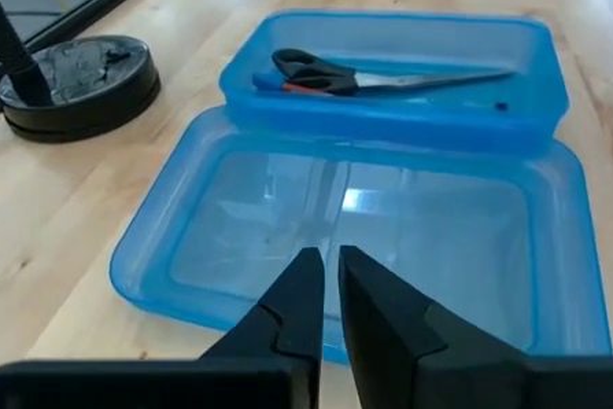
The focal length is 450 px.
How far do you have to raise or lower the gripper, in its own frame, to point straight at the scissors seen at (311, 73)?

Shift 0.02 m up to line up.

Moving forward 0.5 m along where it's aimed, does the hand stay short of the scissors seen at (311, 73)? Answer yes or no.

no

